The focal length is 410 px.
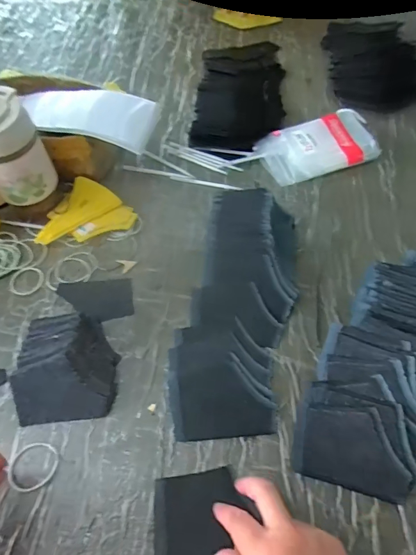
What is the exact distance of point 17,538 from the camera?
0.361 meters

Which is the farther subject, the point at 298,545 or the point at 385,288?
the point at 385,288

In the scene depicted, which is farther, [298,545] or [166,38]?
[166,38]

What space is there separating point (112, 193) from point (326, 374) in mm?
387

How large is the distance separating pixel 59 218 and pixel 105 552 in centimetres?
40.3

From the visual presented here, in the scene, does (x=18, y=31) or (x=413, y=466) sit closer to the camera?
(x=413, y=466)

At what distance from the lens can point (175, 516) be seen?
36.4 centimetres

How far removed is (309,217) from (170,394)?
304 mm

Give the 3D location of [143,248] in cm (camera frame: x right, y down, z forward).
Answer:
(-8.6, -3.9, 54.3)

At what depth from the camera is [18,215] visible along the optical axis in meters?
0.587

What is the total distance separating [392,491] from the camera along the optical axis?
0.367 meters

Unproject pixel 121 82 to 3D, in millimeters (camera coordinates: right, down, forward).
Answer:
(-162, -367, 766)

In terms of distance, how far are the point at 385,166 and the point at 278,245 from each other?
0.803ft

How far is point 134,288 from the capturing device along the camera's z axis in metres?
0.511

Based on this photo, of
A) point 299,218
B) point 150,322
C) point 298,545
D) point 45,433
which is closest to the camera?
point 298,545

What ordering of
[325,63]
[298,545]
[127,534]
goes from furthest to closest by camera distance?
[325,63] > [127,534] > [298,545]

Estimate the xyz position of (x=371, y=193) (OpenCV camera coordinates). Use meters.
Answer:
(0.234, -0.120, 0.582)

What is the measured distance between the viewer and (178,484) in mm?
376

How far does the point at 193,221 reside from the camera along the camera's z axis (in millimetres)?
565

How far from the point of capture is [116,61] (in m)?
0.801

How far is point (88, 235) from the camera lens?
0.556m

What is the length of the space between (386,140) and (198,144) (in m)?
0.295

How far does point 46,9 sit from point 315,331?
938 millimetres
